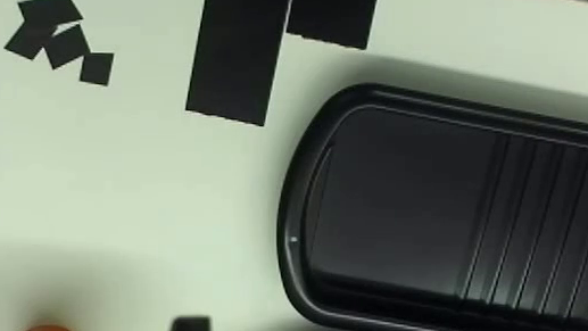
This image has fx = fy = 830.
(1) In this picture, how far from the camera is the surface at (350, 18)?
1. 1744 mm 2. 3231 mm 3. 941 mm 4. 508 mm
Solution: 4.
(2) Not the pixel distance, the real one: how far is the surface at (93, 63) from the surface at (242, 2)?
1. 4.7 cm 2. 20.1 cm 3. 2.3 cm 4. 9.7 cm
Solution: 4.
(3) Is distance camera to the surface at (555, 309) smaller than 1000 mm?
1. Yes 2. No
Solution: 1.
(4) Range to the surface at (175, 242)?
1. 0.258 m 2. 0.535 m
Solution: 2.
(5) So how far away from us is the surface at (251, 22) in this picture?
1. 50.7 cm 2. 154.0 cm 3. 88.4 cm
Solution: 1.
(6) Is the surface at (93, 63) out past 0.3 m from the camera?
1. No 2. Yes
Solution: 2.
